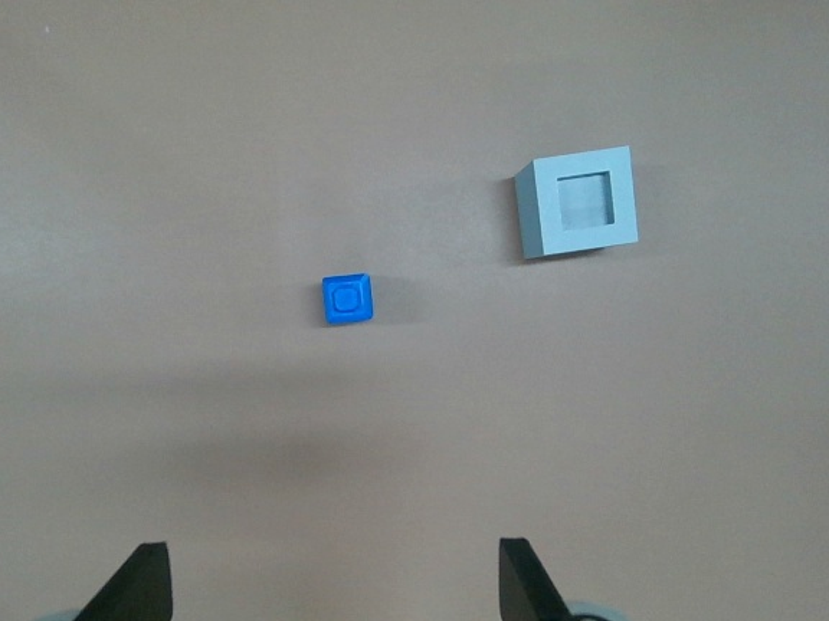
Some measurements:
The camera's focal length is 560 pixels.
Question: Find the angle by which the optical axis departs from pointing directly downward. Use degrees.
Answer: 3°.

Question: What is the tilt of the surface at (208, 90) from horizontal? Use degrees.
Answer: 0°.

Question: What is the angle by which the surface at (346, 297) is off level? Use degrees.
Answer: 3°.

